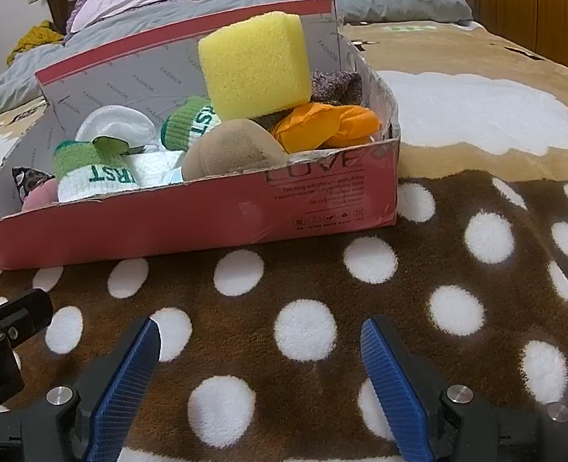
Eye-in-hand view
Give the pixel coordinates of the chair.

Not in frame.

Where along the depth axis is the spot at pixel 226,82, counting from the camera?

0.205 m.

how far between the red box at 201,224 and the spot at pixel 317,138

0.078 m.

